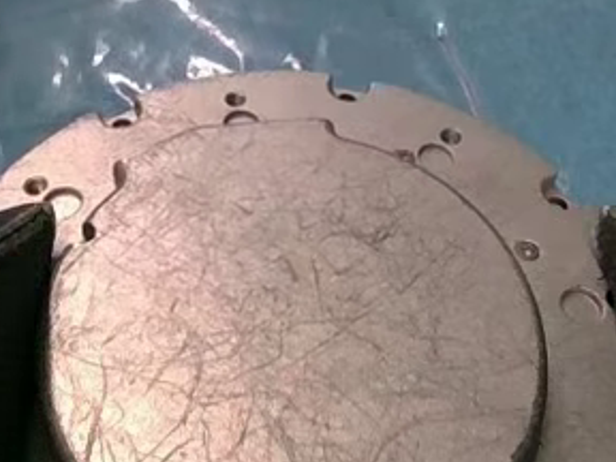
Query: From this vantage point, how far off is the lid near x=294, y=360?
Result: approximately 8.7 centimeters
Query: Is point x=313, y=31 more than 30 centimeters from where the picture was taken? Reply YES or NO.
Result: NO
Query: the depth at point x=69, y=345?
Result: approximately 8.7 centimeters
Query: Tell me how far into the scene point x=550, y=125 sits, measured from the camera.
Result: approximately 17.8 centimeters
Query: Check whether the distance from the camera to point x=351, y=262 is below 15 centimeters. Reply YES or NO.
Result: YES
